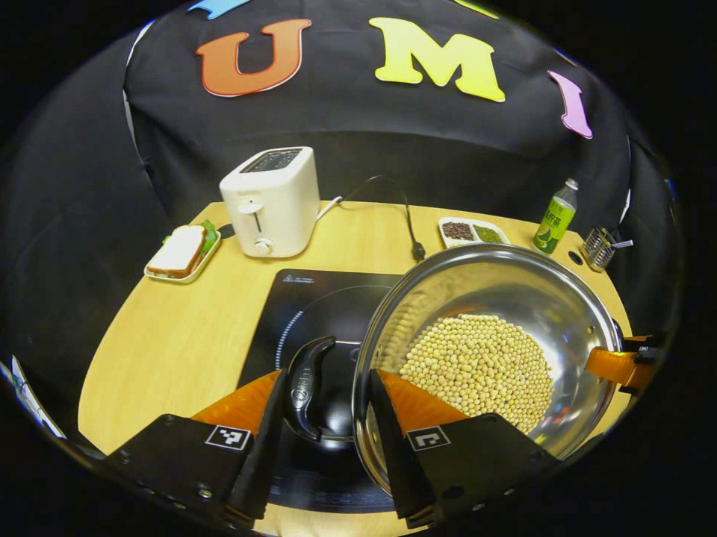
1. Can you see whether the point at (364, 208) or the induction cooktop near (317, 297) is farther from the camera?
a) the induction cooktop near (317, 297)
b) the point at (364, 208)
b)
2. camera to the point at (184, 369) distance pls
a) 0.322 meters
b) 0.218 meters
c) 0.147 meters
b)
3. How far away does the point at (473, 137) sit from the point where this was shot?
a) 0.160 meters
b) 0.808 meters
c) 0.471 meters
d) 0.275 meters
c)
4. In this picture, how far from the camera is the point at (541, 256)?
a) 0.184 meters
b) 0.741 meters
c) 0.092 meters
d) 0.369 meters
a)
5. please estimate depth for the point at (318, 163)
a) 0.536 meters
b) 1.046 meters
a)
